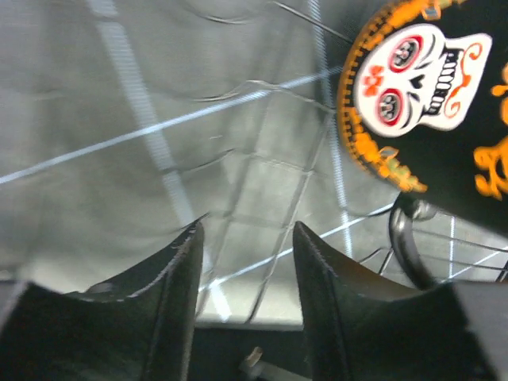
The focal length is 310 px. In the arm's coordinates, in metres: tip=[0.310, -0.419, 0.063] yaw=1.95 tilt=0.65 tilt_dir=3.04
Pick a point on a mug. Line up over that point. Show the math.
Mug: pixel (422, 95)
Going straight down, the gripper lands at: (223, 201)
Gap right in the image ≈ 0.055 m
Gap up in the image ≈ 0.062 m
Image right, in the arm's axes = (cos(yaw), sin(yaw)) = (cos(1.95), sin(1.95)) = (-0.370, 0.929)
Image up, in the arm's axes = (-sin(yaw), cos(yaw)) = (-0.929, -0.370)
Move = gap right × image right + gap up × image up = 0.055 × (-0.370, 0.929) + 0.062 × (-0.929, -0.370) = (-0.078, 0.028) m
Target = tip + move = (0.310, -0.419) + (-0.078, 0.028) = (0.232, -0.391) m
Length of the move = √((-0.078)² + 0.028²) = 0.083 m
Lined up before the move (within 0.02 m)? 0.083 ≥ 0.02, so no
